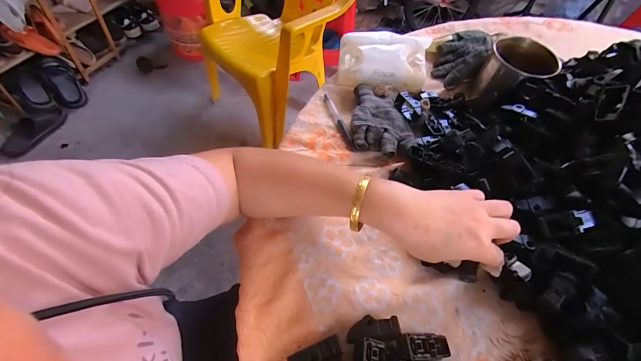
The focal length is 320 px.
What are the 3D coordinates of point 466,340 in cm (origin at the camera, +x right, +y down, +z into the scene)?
(14.4, 15.8, 31.5)

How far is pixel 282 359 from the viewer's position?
0.979ft

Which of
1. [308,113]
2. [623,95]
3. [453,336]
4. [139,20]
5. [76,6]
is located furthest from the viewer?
[139,20]

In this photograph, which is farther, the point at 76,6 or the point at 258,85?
the point at 76,6

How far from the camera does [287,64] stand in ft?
3.577

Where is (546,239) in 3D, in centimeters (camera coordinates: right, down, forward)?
(22.7, 5.9, 32.1)

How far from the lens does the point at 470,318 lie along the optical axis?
328 mm

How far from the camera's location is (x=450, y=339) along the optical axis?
317 millimetres

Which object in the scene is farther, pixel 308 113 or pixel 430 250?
pixel 308 113

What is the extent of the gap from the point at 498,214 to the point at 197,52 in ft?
5.545

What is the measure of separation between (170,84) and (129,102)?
203 mm

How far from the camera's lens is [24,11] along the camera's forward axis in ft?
3.657

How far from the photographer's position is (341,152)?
447 millimetres

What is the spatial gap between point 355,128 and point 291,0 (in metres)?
1.236

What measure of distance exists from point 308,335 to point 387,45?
0.438m

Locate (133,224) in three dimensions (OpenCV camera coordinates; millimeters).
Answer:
(-139, 33, 237)

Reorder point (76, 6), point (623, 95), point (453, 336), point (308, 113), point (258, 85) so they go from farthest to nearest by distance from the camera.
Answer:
point (76, 6), point (258, 85), point (308, 113), point (623, 95), point (453, 336)

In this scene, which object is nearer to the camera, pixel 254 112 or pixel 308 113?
pixel 308 113

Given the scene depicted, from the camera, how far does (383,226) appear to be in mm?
295

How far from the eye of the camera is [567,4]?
2.040 metres

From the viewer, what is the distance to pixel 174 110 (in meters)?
1.537

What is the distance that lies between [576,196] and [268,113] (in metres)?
1.058

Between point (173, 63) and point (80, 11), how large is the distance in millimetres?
402
